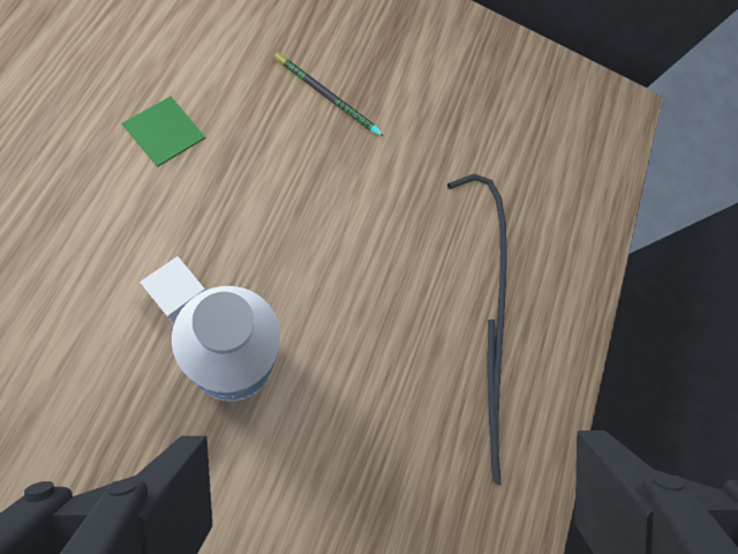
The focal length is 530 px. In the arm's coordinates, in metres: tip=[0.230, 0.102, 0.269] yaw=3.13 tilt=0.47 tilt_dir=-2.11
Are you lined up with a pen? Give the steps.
Pen: pixel (326, 92)
Spot straight below the gripper: (293, 446)
Gap right in the picture ≈ 0.023 m
Gap up in the picture ≈ 0.312 m
Picture right, in the arm's axes = (cos(yaw), sin(yaw)) = (cos(3.13), sin(3.13)) = (-1.000, 0.012)
Picture up, in the arm's axes = (-sin(yaw), cos(yaw)) = (-0.012, -1.000)
Move = gap right × picture right + gap up × picture up = 0.023 × (-1.000, 0.012) + 0.312 × (-0.012, -1.000) = (-0.027, -0.312) m
New position = tip + move = (0.230, 0.102) + (-0.027, -0.312) = (0.203, -0.210) m
Length of the move = √((-0.027)² + (-0.312)²) = 0.313 m
Lined up (within 0.02 m)? 0.313 ≥ 0.02, so no
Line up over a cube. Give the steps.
Cube: pixel (172, 287)
Spot straight below the gripper: (293, 446)
Gap right in the picture ≈ -0.092 m
Gap up in the picture ≈ 0.114 m
Picture right, in the arm's axes = (cos(yaw), sin(yaw)) = (cos(3.13), sin(3.13)) = (-1.000, 0.012)
Picture up, in the arm's axes = (-sin(yaw), cos(yaw)) = (-0.012, -1.000)
Move = gap right × picture right + gap up × picture up = -0.092 × (-1.000, 0.012) + 0.114 × (-0.012, -1.000) = (0.091, -0.115) m
New position = tip + move = (0.230, 0.102) + (0.091, -0.115) = (0.321, -0.013) m
Length of the move = √(0.091² + (-0.115)²) = 0.147 m
Lined up to begin with (within 0.02 m)? 0.147 ≥ 0.02, so no
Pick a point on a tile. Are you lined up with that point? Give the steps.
Tile: pixel (164, 130)
Spot straight below the gripper: (293, 446)
Gap right in the picture ≈ -0.115 m
Gap up in the picture ≈ 0.260 m
Picture right, in the arm's axes = (cos(yaw), sin(yaw)) = (cos(3.13), sin(3.13)) = (-1.000, 0.012)
Picture up, in the arm's axes = (-sin(yaw), cos(yaw)) = (-0.012, -1.000)
Move = gap right × picture right + gap up × picture up = -0.115 × (-1.000, 0.012) + 0.260 × (-0.012, -1.000) = (0.112, -0.261) m
New position = tip + move = (0.230, 0.102) + (0.112, -0.261) = (0.342, -0.159) m
Length of the move = √(0.112² + (-0.261)²) = 0.284 m
Lined up (within 0.02 m)? 0.284 ≥ 0.02, so no
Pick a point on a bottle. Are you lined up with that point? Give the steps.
Bottle: pixel (225, 335)
Spot straight below the gripper: (293, 446)
Gap right in the picture ≈ -0.047 m
Gap up in the picture ≈ 0.057 m
Picture right, in the arm's axes = (cos(yaw), sin(yaw)) = (cos(3.13), sin(3.13)) = (-1.000, 0.012)
Picture up, in the arm's axes = (-sin(yaw), cos(yaw)) = (-0.012, -1.000)
Move = gap right × picture right + gap up × picture up = -0.047 × (-1.000, 0.012) + 0.057 × (-0.012, -1.000) = (0.046, -0.058) m
New position = tip + move = (0.230, 0.102) + (0.046, -0.058) = (0.276, 0.044) m
Length of the move = √(0.046² + (-0.058)²) = 0.074 m
Lined up (within 0.02 m)? 0.074 ≥ 0.02, so no
